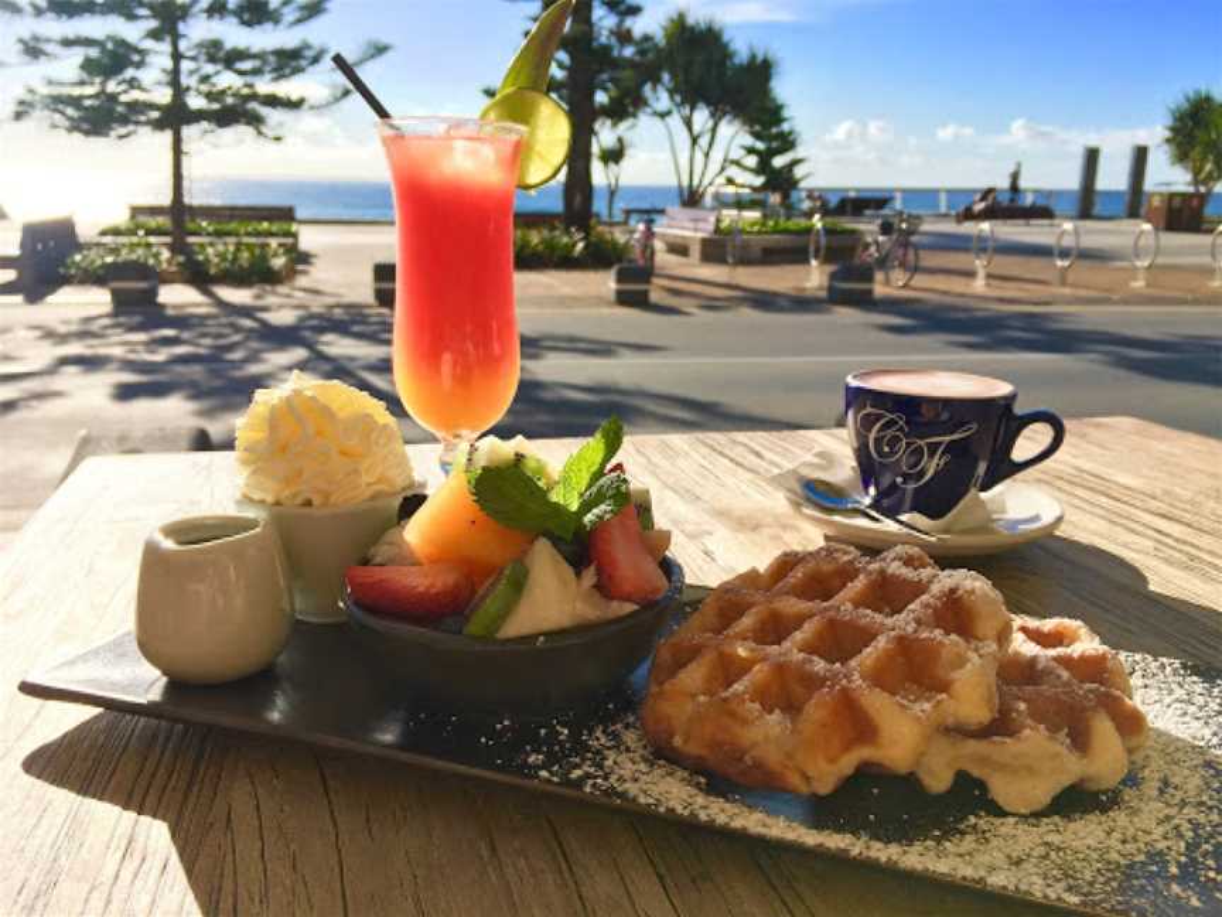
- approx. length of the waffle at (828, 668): 133 mm
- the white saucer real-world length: 137 mm
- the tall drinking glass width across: 64 mm
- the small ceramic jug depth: 589 mm
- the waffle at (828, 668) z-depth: 583 mm
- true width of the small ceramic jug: 56 mm
